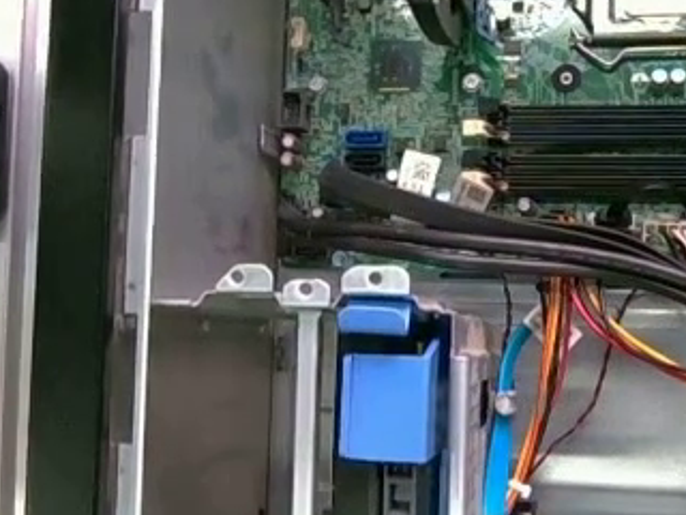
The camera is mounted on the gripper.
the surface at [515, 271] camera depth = 0.273 meters.
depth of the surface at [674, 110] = 0.326 meters.
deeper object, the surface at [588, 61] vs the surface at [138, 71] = The surface at [588, 61].
